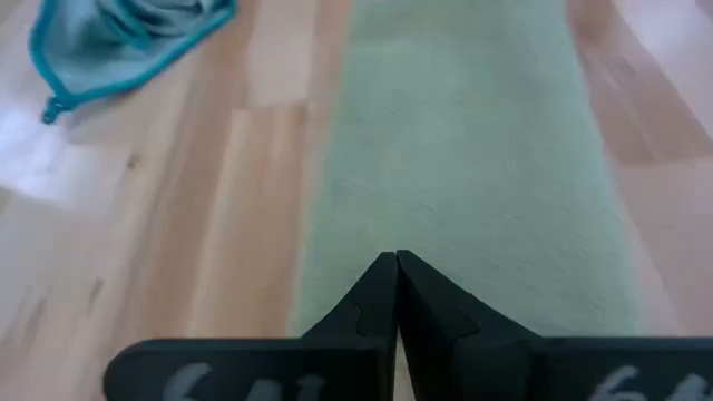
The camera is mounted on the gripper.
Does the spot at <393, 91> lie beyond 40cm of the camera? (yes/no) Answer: No.
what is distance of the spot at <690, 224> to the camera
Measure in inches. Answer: 5.1in.
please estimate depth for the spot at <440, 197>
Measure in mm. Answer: 153mm.
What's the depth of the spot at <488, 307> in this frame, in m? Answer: 0.069m.
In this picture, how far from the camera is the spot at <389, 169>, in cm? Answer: 16.6cm.
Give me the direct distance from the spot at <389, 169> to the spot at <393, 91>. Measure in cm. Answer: 5.1cm.
